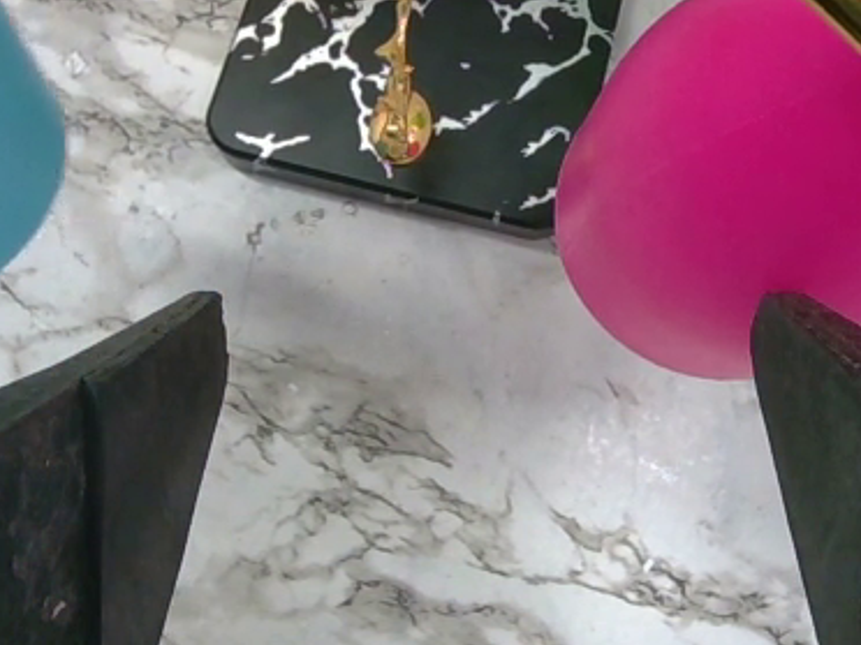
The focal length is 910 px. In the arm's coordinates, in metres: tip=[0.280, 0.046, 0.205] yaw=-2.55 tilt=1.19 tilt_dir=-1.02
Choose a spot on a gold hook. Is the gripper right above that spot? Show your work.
Gold hook: at (401, 123)
Going straight down, the gripper lands at: (457, 405)
Offset right in the picture ≈ -0.022 m
Offset up in the picture ≈ 0.098 m
Picture right, in the arm's axes = (cos(yaw), sin(yaw)) = (cos(-2.55), sin(-2.55)) = (-0.830, -0.558)
Picture up, in the arm's axes = (-sin(yaw), cos(yaw)) = (0.558, -0.830)
Move = offset right × picture right + offset up × picture up = -0.022 × (-0.830, -0.558) + 0.098 × (0.558, -0.830) = (0.073, -0.069) m
Goal = tip + move = (0.280, 0.046) + (0.073, -0.069) = (0.353, -0.023) m
Length of the move = √(0.073² + (-0.069)²) = 0.100 m
Lined up (within 0.02 m)? 0.100 ≥ 0.02, so no
